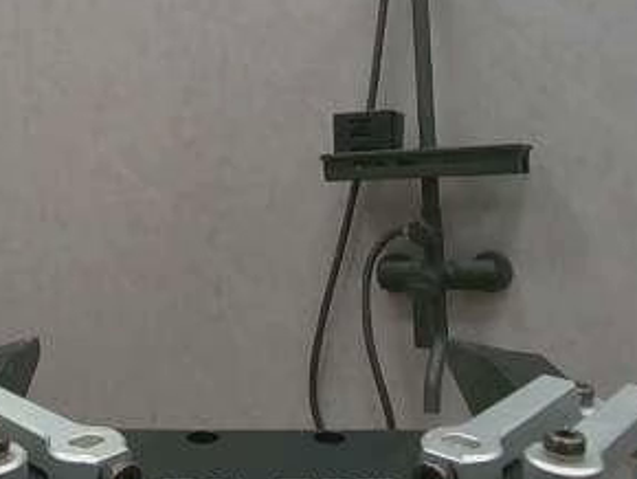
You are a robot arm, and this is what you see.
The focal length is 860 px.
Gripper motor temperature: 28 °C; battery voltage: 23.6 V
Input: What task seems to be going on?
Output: Unclear; gripper facing a shower fixture
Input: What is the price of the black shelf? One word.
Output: Unknown
Input: Between the spot at column 389, row 242 and the black shower stand seen at column 425, row 67, how far is it (metres)? Roughly is fine.
Output: 0.3
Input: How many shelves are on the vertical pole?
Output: Just one
Input: Looking at this photo, is the black shower stand seen at column 425, row 67 farther from the camera than the spot at column 121, row 321? Return a boolean.
Output: false
Input: What is the Euclidean distance between the spot at column 91, row 141 and the spot at column 396, row 332 (metres)? Roughly is fine.
Output: 0.7
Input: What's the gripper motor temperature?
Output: 28 °C
